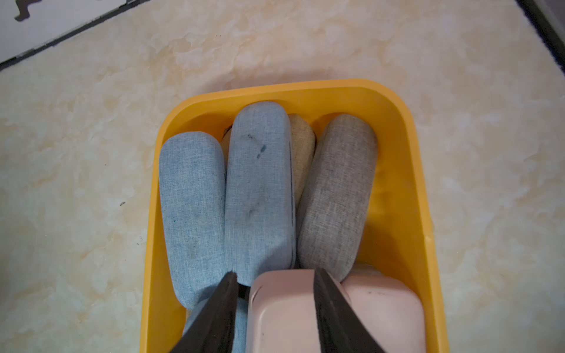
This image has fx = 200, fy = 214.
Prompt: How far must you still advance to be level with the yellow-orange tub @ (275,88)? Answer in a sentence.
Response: Counting only the direction the gripper points, the yellow-orange tub @ (275,88) is ahead of the jaw tips by 6.2 in.

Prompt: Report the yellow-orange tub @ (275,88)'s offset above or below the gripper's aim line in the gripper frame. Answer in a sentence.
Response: The TCP, moving up or down in the tool frame to center on the yellow-orange tub @ (275,88), needs to go 2.7 in up.

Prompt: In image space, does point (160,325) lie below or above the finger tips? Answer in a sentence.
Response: Point (160,325) appears below the finger tips in the 2D image.

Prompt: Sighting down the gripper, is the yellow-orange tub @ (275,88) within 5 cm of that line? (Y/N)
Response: N

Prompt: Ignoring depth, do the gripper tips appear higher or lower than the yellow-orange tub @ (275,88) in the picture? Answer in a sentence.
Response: The gripper tips are lower in the picture.

